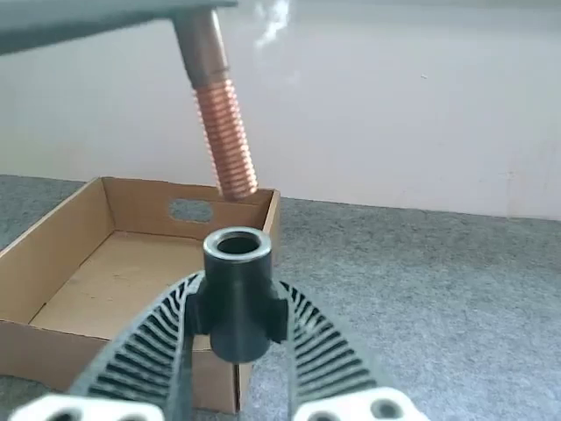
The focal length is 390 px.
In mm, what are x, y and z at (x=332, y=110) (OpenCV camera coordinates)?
(49, -108, 426)

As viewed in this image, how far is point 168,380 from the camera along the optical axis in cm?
8.4

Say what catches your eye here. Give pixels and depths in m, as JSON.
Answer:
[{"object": "dark sleeve", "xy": [236, 290], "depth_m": 0.109}, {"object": "box", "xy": [141, 263], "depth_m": 0.373}]

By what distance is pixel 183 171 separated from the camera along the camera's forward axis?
19.47 inches

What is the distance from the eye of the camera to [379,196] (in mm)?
470

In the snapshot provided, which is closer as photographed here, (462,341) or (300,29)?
(462,341)

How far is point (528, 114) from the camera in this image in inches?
15.66

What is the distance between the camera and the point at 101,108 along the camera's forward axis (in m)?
0.468

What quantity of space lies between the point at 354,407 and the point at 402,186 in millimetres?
410

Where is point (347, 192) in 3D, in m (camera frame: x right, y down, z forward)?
(0.072, -0.022, 0.473)

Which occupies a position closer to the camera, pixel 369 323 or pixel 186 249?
pixel 369 323

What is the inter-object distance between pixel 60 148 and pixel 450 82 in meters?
0.467

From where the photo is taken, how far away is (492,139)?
0.416 m

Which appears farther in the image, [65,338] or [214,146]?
[65,338]

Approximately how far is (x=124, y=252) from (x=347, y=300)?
219 millimetres

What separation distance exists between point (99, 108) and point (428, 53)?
0.369 meters

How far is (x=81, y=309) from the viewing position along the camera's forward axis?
319mm

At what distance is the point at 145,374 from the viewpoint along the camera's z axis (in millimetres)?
85
